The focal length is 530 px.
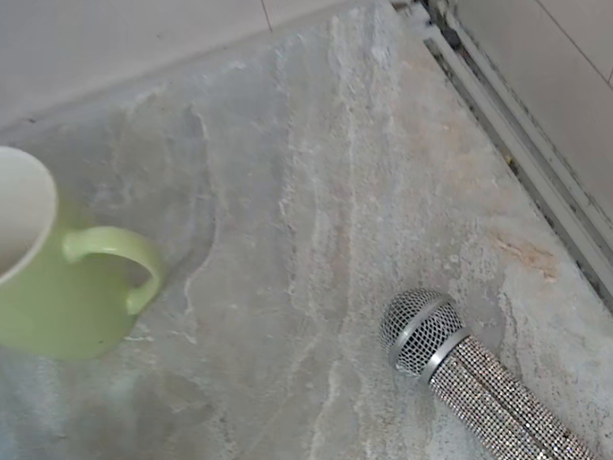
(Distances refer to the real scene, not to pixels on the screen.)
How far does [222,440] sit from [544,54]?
1.120ft

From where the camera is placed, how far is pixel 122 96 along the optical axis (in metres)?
0.491

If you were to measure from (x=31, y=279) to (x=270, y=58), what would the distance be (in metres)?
0.263

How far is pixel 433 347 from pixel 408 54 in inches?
10.20

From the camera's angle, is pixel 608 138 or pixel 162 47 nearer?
pixel 608 138

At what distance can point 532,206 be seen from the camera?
357mm

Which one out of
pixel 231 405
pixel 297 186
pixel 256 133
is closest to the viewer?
pixel 231 405

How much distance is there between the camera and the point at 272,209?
403 mm

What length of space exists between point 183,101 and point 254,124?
63mm

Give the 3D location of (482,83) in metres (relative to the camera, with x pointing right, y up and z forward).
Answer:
(0.155, 0.119, 0.458)

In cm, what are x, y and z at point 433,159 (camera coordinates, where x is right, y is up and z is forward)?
(9.6, 4.8, 39.4)

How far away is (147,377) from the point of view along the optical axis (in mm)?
359

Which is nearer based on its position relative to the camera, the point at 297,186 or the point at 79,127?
the point at 297,186

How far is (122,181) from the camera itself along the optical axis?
44.4 cm

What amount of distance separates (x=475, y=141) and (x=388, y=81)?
0.090 meters

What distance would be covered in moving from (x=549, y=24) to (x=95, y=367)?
0.376 metres

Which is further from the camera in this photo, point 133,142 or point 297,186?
point 133,142

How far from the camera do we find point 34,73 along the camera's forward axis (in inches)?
19.42

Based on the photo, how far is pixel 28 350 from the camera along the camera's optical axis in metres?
0.340

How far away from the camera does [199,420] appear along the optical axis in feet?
1.101

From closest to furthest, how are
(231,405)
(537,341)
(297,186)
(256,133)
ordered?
1. (537,341)
2. (231,405)
3. (297,186)
4. (256,133)

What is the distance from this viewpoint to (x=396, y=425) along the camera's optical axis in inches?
11.94

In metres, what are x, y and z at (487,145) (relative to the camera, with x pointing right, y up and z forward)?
(0.137, 0.059, 0.389)
